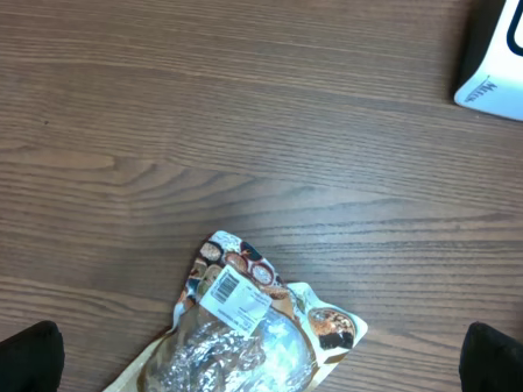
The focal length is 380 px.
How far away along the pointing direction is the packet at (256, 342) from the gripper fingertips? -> 158mm
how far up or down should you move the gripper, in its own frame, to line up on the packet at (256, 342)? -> down by 159mm
